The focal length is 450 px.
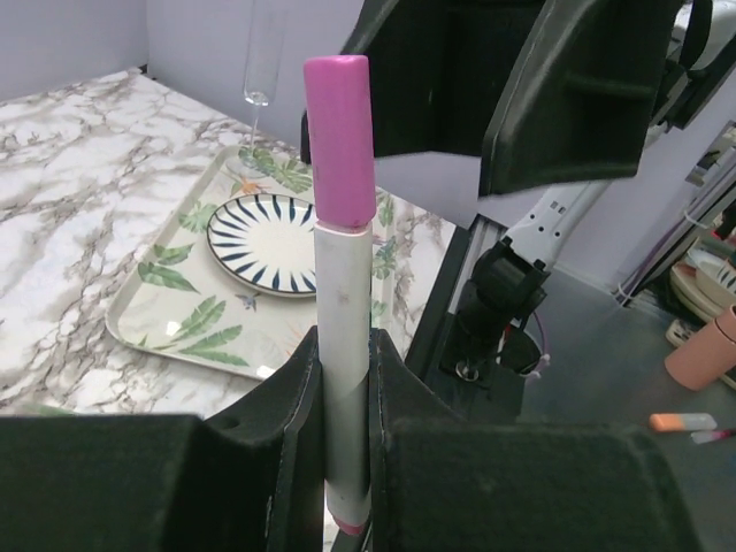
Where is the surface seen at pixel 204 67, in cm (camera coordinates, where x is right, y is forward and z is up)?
(-33.3, 88.9, 42.7)

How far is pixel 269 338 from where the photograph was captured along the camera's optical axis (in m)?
0.510

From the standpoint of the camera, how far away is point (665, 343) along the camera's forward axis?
2.499 ft

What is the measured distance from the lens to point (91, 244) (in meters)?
0.531

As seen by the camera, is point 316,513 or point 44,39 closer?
point 316,513

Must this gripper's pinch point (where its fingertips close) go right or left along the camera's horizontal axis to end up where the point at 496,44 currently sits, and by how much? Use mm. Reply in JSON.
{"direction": "right", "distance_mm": 49}

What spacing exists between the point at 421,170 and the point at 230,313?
48.5cm

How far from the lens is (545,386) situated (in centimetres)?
59.7

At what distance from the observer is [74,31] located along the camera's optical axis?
0.741m

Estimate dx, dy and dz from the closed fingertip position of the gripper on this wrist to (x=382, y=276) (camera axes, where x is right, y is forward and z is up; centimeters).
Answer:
(2.3, 49.9, 2.6)

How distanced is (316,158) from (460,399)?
1.634ft

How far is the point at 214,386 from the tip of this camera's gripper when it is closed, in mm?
349

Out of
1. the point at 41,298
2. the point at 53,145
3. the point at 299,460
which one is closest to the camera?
the point at 299,460

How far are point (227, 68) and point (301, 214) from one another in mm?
414

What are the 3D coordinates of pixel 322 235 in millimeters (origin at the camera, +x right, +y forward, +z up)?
(-10, 89, 9)

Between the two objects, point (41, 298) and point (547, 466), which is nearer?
point (547, 466)

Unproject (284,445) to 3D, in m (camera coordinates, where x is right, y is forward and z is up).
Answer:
(-0.013, 0.066, -0.024)

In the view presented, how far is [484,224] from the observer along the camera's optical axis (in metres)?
0.863

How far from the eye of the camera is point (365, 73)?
0.078m

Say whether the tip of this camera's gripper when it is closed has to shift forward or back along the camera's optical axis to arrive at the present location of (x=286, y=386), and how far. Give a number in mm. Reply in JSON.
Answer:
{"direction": "back", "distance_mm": 56}

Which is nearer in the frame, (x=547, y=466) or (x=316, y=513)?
(x=547, y=466)

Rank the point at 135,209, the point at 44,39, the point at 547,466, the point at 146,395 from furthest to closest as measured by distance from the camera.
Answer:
the point at 44,39
the point at 135,209
the point at 146,395
the point at 547,466

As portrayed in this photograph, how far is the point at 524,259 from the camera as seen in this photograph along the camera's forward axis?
523 millimetres

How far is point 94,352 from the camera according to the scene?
1.435 feet

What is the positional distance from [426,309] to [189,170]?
42.3cm

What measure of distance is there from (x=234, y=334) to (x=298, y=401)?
436 millimetres

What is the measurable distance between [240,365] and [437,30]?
399 mm
